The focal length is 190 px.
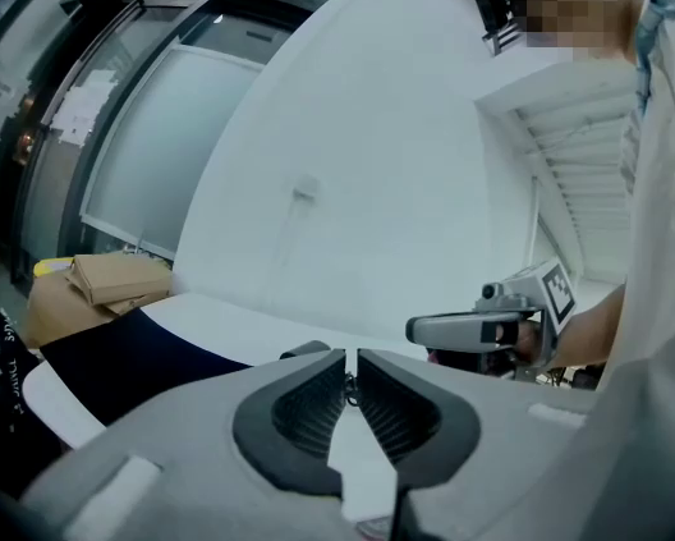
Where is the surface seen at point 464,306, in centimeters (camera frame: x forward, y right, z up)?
(108.1, 80.9, -24.4)

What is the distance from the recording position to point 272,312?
73.8 centimetres

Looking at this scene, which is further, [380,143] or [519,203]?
[519,203]

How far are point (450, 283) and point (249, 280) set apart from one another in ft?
3.349

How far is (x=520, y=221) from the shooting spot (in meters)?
1.258

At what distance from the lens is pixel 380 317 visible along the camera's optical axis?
0.872 m

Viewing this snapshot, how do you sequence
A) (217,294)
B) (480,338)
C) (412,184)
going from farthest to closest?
(412,184) → (217,294) → (480,338)

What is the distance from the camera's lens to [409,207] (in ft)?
2.760

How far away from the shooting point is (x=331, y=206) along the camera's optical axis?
0.738 m

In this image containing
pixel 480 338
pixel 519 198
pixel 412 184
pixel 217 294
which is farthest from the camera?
pixel 519 198

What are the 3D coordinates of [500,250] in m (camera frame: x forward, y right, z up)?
(1.173, 1.239, 0.139)

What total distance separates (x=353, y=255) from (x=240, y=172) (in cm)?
53.7

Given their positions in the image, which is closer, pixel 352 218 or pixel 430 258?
pixel 352 218

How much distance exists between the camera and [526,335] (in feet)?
0.420

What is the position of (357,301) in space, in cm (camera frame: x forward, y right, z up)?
(82.8, 8.4, -13.3)

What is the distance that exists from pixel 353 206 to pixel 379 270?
30.0 centimetres

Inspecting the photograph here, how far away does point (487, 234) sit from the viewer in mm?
1086

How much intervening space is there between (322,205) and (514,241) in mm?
1651

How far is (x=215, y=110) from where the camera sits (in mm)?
784

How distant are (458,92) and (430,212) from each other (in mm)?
953

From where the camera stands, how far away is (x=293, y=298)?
0.751 meters

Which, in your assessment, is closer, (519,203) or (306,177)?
(306,177)

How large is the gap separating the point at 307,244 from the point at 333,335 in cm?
35.3
